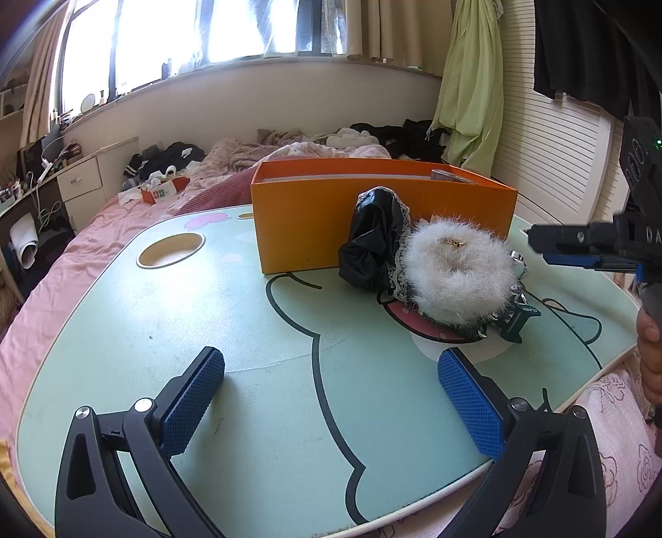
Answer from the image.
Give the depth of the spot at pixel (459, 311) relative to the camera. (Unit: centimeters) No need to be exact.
approx. 10 cm
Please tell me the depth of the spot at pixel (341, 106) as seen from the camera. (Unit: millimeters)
approx. 1137 mm
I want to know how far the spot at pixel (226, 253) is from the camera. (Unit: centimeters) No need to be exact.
approx. 21 cm
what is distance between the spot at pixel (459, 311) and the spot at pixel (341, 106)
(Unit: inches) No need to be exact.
approx. 55 in
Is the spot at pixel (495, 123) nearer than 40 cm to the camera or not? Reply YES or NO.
NO
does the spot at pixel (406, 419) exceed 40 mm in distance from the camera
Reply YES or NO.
YES
